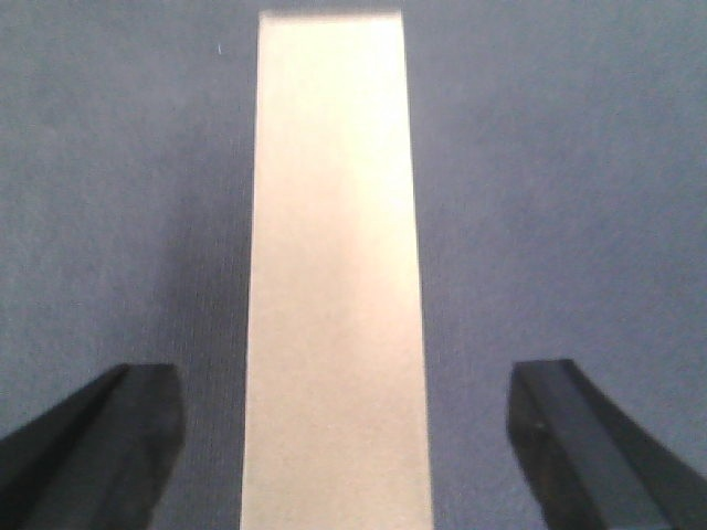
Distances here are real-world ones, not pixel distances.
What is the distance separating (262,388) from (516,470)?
0.632 feet

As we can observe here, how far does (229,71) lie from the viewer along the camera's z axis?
371mm

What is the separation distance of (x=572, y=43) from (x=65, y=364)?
1.301 ft

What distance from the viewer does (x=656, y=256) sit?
351 mm

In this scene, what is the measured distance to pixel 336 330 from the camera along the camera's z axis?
0.17 m

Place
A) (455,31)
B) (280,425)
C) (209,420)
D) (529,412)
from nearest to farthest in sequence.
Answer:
(529,412)
(280,425)
(209,420)
(455,31)

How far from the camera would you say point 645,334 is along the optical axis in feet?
1.10

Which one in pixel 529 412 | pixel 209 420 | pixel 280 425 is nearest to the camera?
pixel 529 412

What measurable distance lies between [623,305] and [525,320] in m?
0.06

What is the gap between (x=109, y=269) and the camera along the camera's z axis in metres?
0.32

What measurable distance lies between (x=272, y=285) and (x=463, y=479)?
0.19 m

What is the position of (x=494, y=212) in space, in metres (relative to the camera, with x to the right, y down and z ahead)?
(0.098, -0.020, 0.354)

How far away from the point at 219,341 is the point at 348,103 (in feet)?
0.57

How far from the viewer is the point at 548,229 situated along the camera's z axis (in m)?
0.35

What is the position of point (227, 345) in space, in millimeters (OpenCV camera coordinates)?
(-67, 59, 314)

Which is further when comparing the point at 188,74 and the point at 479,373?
the point at 188,74

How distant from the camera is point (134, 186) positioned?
0.34 m

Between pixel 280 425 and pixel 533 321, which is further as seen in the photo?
pixel 533 321

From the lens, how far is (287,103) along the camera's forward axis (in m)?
0.20

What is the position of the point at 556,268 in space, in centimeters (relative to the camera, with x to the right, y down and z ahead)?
(13.4, 1.6, 34.5)

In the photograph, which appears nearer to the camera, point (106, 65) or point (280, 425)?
point (280, 425)

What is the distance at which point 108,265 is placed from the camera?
1.065 feet

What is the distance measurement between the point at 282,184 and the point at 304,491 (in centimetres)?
9.8
